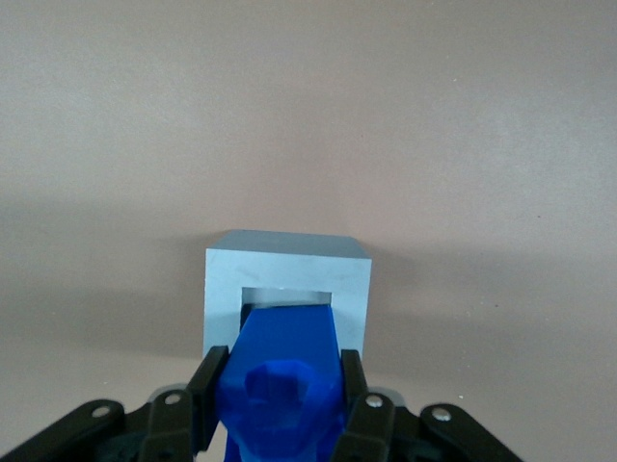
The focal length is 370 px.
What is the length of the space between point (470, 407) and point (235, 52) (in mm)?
334

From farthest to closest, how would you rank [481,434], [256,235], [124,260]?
[124,260] → [256,235] → [481,434]

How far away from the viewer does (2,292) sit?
0.904 feet

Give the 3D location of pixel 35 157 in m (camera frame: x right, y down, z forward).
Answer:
(-0.199, -0.053, 0.263)

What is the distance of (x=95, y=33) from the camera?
25.3 centimetres

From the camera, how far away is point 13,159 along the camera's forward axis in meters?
0.26

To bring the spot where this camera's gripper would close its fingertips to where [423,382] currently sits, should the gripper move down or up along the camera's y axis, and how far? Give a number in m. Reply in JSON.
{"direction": "down", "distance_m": 0.070}

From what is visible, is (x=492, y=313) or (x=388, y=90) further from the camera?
(x=492, y=313)

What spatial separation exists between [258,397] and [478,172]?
0.764 ft

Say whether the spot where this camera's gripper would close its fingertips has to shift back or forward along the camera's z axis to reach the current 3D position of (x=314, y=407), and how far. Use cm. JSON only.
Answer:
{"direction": "back", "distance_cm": 3.6}

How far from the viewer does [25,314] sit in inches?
10.97

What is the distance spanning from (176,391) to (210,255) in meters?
0.10

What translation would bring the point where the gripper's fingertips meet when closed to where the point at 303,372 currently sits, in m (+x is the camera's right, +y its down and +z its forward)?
(0.006, -0.002, -0.022)

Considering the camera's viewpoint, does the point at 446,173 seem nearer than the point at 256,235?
No

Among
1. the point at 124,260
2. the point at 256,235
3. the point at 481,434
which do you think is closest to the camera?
the point at 481,434

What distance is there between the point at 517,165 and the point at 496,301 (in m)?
0.11

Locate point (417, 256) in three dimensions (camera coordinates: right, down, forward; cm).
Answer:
(8.1, 1.9, 28.6)

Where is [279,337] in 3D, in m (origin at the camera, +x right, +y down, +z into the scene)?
(-0.015, 0.045, 0.159)

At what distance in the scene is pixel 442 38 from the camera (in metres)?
0.27

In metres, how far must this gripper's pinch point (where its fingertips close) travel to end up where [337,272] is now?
0.06

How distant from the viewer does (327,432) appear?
0.12 m

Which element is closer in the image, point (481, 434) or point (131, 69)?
point (481, 434)

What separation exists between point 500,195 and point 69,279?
0.33 m

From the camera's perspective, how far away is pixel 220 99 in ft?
0.86

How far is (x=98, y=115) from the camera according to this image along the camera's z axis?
0.26 meters

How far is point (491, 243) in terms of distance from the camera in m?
0.29

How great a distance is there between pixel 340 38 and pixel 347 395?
9.39 inches
